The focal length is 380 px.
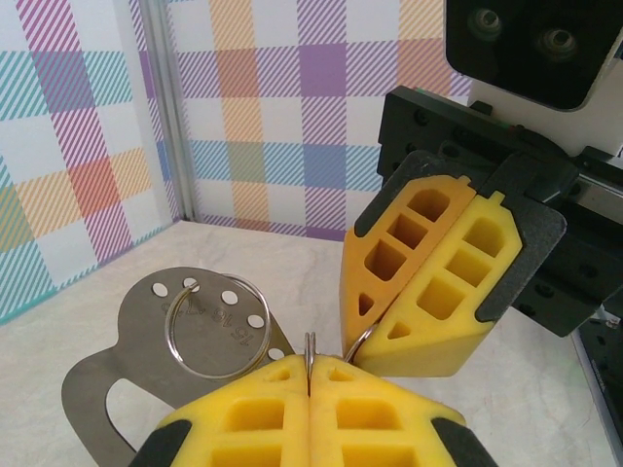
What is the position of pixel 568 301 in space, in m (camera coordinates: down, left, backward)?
(0.025, -0.099, -0.142)

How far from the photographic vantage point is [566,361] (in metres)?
0.419

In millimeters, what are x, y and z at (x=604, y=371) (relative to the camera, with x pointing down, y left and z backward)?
(139, -304, -386)

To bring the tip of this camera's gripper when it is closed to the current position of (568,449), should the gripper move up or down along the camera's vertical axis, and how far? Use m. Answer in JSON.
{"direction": "down", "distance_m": 0.150}

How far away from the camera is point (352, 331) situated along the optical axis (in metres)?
0.110

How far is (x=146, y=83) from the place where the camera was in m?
0.769

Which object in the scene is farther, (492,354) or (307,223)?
(307,223)

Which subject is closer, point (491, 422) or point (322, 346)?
point (491, 422)

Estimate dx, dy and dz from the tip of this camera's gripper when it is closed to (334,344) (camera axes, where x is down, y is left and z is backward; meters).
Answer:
(0.097, -0.033, -0.367)

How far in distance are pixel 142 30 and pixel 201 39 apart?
116 mm

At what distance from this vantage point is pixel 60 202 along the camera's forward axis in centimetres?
62.3

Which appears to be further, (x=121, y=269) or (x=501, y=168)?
(x=121, y=269)

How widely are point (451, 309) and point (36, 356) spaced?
0.523 m

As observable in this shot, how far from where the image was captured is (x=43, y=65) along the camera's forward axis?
0.575 meters

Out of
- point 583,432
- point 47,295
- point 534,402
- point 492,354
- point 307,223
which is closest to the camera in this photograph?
point 583,432

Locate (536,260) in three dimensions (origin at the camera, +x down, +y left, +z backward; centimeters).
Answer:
(0.7, -6.4, -10.5)

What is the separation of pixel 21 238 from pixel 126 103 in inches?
12.34

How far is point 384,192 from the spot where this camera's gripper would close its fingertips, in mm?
64

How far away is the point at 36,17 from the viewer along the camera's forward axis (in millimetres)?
560

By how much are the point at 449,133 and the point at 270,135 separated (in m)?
0.674

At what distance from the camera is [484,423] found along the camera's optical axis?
1.159 feet

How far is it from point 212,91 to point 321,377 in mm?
798

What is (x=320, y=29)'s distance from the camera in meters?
0.662

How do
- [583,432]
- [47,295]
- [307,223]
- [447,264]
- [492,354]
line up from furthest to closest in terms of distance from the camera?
[307,223] > [47,295] > [492,354] > [583,432] > [447,264]

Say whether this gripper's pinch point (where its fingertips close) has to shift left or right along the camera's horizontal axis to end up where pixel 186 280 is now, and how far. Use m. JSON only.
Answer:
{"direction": "left", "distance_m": 0.043}

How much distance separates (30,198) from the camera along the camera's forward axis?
57.7 centimetres

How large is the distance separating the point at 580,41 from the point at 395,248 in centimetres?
6.7
